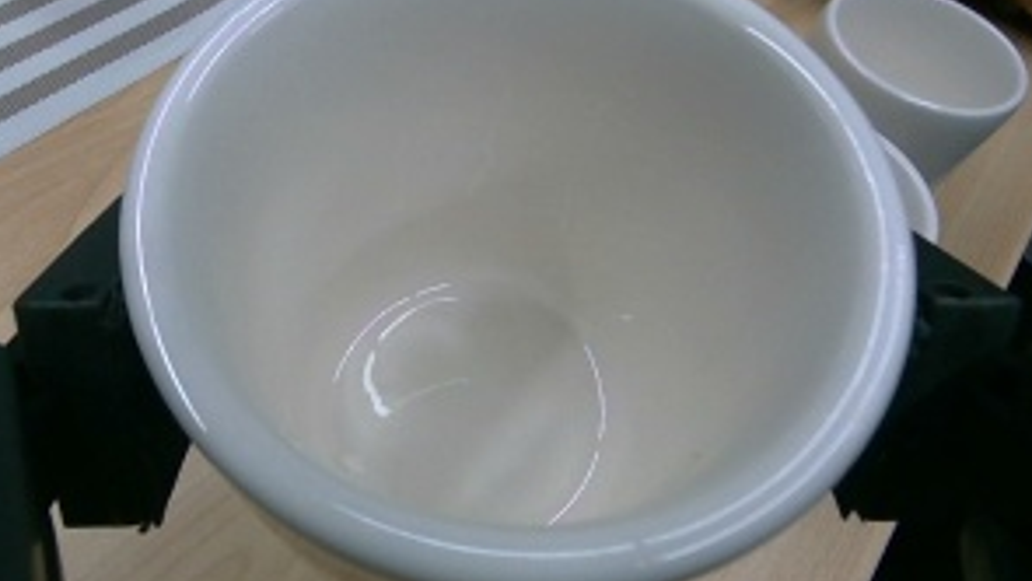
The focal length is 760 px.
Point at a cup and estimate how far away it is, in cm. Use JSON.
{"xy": [512, 253], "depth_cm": 13.0}
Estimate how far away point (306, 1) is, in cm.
9.3
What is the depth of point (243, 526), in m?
0.20
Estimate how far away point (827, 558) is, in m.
0.21
